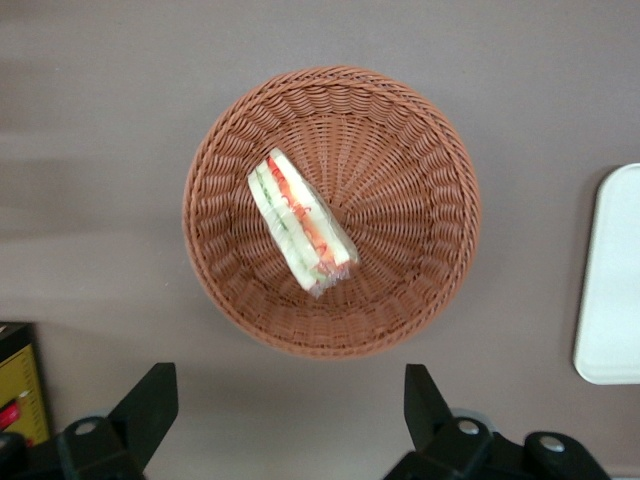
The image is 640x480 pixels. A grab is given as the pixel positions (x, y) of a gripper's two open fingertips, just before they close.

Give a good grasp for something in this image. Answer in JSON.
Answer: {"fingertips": [[270, 269], [351, 210]]}

